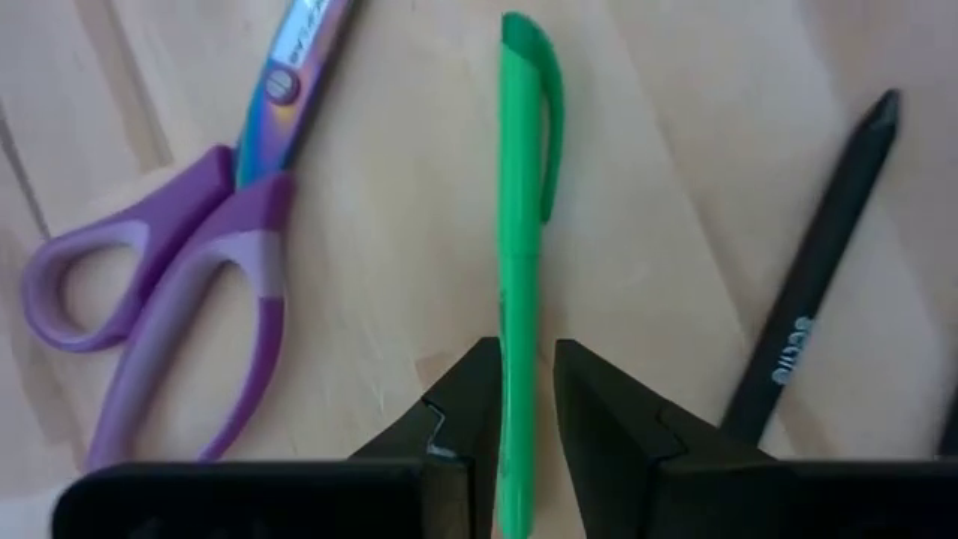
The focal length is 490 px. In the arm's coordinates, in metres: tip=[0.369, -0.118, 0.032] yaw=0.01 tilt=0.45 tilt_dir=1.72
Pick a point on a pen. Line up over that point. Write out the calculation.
Pen: at (524, 180)
Going straight down, the gripper lands at: (526, 354)
Error right in the picture ≈ 0.000 m
Error up in the picture ≈ 0.045 m
Picture right, in the arm's axes = (cos(yaw), sin(yaw)) = (cos(0.01), sin(0.01)) = (1.000, 0.010)
Picture up, in the arm's axes = (-sin(yaw), cos(yaw)) = (-0.010, 1.000)
Move = error right × picture right + error up × picture up = 0.000 × (1.000, 0.010) + 0.045 × (-0.010, 1.000) = (0.000, 0.045) m
Target = tip + move = (0.369, -0.118) + (0.000, 0.045) = (0.369, -0.073) m
Length of the move = √(0.000² + 0.045²) = 0.045 m
Already lined up (within 0.02 m)? 0.045 ≥ 0.02, so no
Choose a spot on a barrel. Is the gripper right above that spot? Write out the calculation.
Barrel: at (520, 321)
Going straight down, the gripper lands at: (526, 354)
Error right in the picture ≈ -0.001 m
Error up in the picture ≈ 0.008 m
Picture right, in the arm's axes = (cos(yaw), sin(yaw)) = (cos(0.01), sin(0.01)) = (1.000, 0.010)
Picture up, in the arm's axes = (-sin(yaw), cos(yaw)) = (-0.010, 1.000)
Move = error right × picture right + error up × picture up = -0.001 × (1.000, 0.010) + 0.008 × (-0.010, 1.000) = (-0.001, 0.008) m
Target = tip + move = (0.369, -0.118) + (-0.001, 0.008) = (0.368, -0.110) m
Length of the move = √((-0.001)² + 0.008²) = 0.008 m
Lined up (within 0.02 m)? 0.008 < 0.02, so yes
